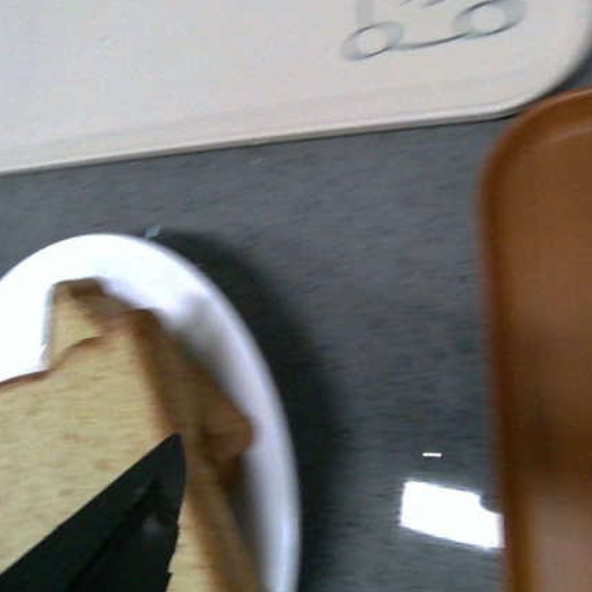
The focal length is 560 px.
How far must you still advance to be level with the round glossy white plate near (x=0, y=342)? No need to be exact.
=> Around 0.16 m.
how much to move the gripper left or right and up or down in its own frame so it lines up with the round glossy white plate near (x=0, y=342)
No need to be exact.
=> Left: 0.17 m / down: 0.08 m.
